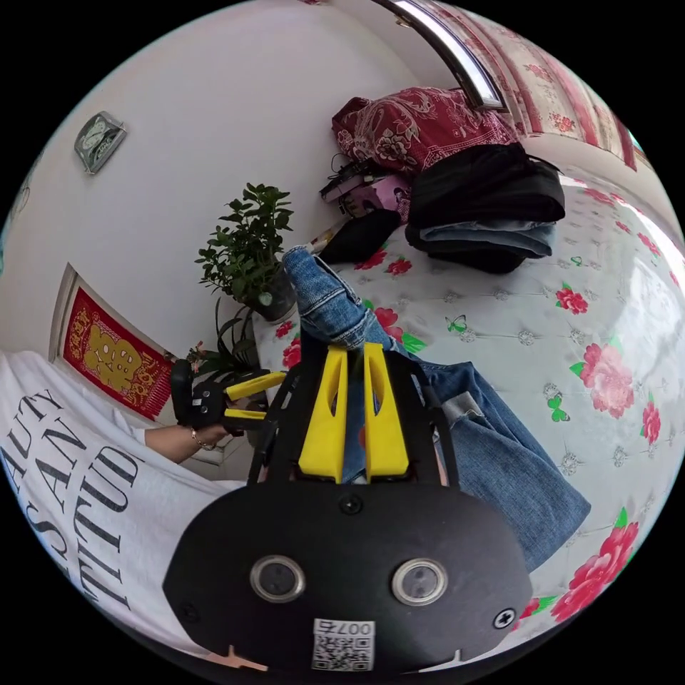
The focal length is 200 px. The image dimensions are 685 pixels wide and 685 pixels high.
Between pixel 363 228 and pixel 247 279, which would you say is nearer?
pixel 247 279

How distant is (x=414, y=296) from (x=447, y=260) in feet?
0.573

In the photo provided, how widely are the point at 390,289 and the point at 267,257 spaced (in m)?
0.469

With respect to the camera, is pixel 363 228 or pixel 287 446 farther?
pixel 363 228

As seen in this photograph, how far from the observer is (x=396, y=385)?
0.088 meters

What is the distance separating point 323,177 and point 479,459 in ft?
4.491

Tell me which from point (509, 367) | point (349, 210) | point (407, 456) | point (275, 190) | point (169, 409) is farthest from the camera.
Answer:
point (169, 409)

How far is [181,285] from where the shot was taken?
2.971 ft

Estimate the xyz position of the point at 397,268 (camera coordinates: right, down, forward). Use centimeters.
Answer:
(18.2, -26.6, 62.2)

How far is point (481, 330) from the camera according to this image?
0.364 meters

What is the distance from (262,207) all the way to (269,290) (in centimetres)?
28.2

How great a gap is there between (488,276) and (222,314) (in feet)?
4.341

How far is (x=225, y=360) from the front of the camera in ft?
3.632

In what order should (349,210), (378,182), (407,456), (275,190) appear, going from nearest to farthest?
(407,456), (275,190), (378,182), (349,210)

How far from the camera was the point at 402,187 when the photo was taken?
28.81 inches

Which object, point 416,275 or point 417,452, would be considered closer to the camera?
point 417,452

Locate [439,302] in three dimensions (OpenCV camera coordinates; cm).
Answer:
(24.2, -11.5, 46.0)

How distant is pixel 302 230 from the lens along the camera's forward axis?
105.0 centimetres

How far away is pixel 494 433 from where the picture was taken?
0.224 meters

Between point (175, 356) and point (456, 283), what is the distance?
5.598 ft

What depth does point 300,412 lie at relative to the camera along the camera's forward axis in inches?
3.06

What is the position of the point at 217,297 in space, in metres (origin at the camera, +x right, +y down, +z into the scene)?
(-0.761, -0.307, 1.051)

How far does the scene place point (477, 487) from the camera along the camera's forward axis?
0.207 metres
